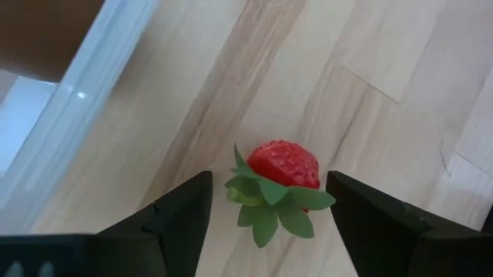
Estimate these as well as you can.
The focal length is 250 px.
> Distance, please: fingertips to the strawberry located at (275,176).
16 mm
